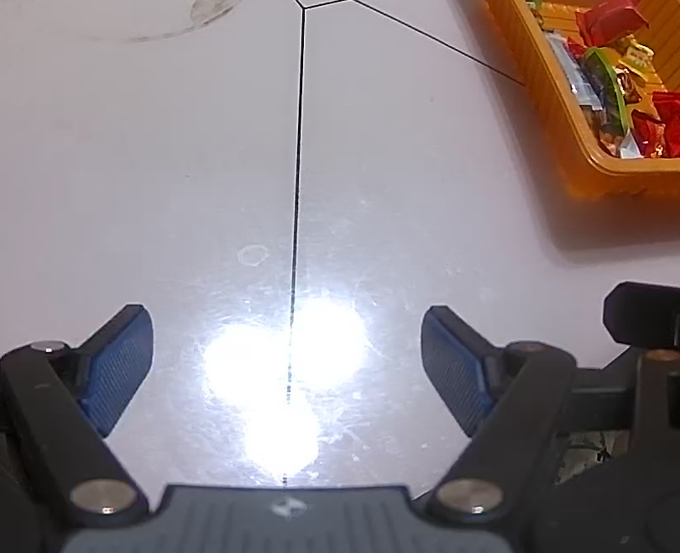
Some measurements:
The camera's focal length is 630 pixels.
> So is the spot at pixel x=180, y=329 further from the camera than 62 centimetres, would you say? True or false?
false
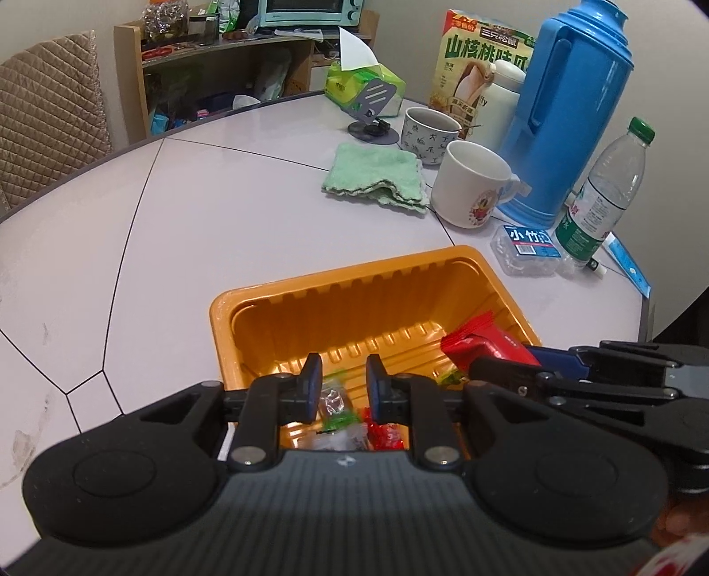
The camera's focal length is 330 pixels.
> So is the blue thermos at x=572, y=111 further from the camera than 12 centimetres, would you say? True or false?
true
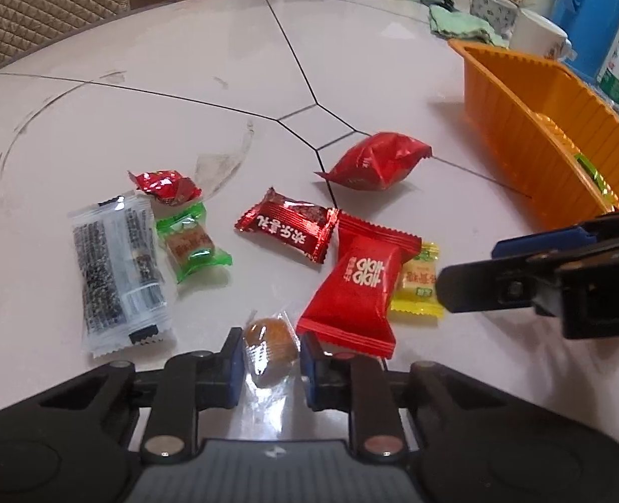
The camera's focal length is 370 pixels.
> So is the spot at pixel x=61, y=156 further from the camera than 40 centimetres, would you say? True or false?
false
